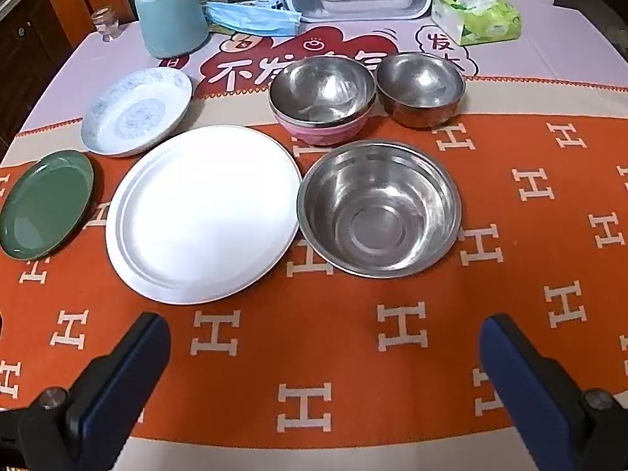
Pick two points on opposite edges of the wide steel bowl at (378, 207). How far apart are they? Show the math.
Physical size ≈ 14.9 cm
Edge pixels: (296, 209), (460, 209)
Size in pixels = 460 - 296 = 164 px
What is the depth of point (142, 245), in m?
0.388
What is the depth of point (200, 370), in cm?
31.5
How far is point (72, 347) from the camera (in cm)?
32.4
